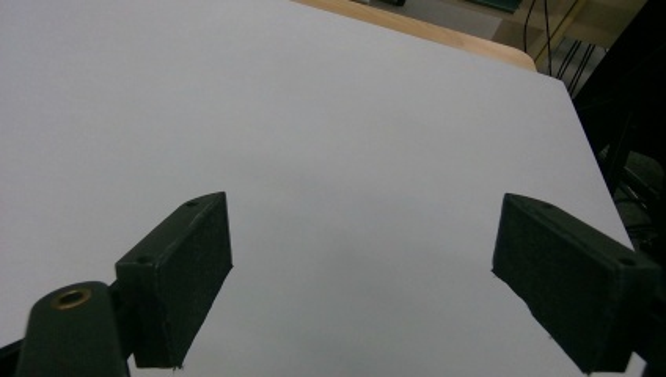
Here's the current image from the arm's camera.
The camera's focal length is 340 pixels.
Operator: Need depth of the plain white worktop located at (330, 134) from the camera. Give it in centimetres.
Robot: 23.5 centimeters
Operator: Estimate how far the plain white worktop located at (330, 134) lies from the spot at (171, 204) in the physical scene. Give it in centimetres.
Robot: 11.0 centimeters
Operator: Please estimate how far the spot at (662, 173) lies from the spot at (512, 146). Give it in centimetres.
Robot: 127.0 centimeters
Operator: Where along the depth axis is the spot at (325, 76), counting from the camera (centimetres)?
Robot: 28.0 centimeters
Operator: Estimate, in the real 3D scene, the distance from the spot at (564, 362) to the spot at (586, 126). Give it in centimetres.
Robot: 113.7 centimeters
Operator: What depth does the camera see the spot at (283, 35) at (centimetres)?
Robot: 31.2 centimeters
